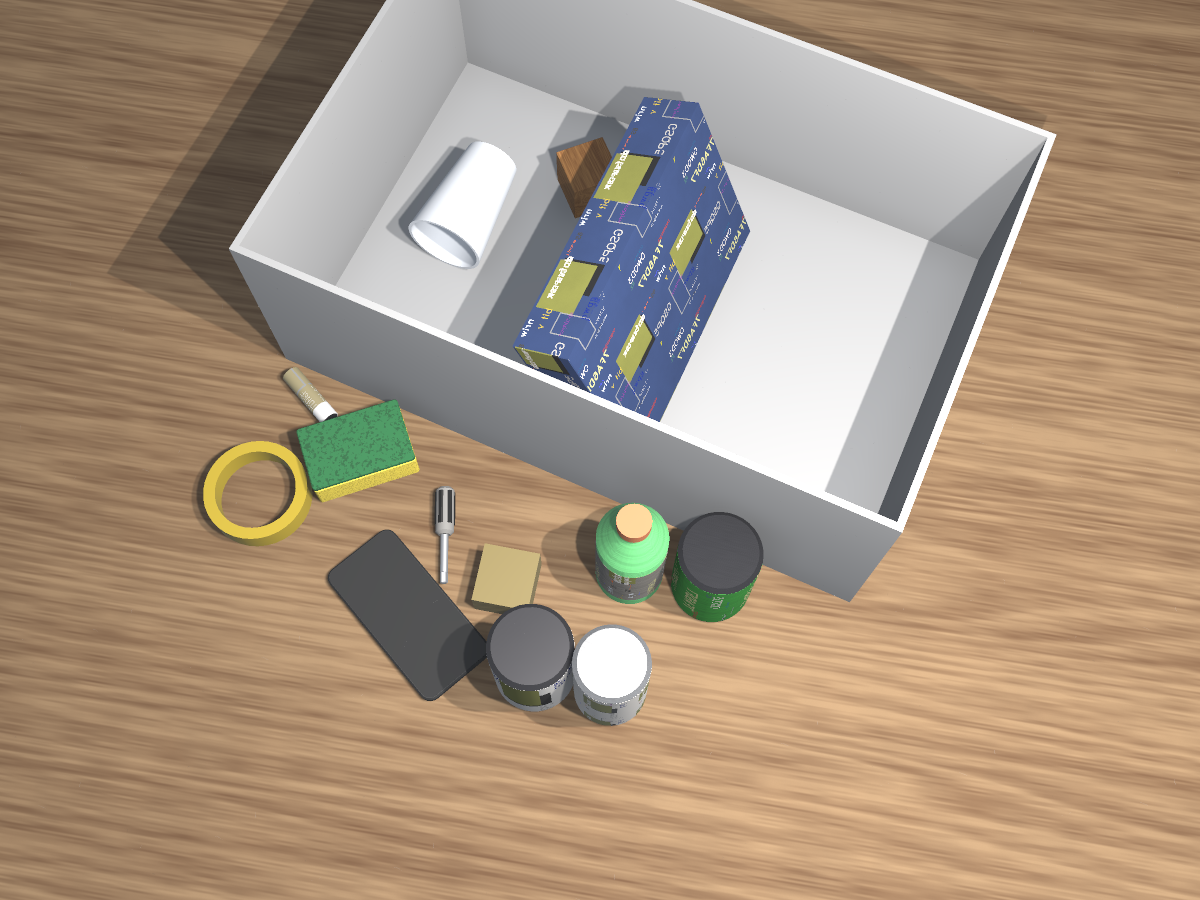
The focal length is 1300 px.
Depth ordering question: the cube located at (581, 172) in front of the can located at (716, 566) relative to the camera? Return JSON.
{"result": false}
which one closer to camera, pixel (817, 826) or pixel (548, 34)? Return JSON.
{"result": "pixel (817, 826)"}
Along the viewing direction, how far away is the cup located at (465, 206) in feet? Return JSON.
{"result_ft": 4}
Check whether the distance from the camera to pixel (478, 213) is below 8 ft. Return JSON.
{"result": true}
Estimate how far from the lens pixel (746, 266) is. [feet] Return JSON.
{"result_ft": 4}
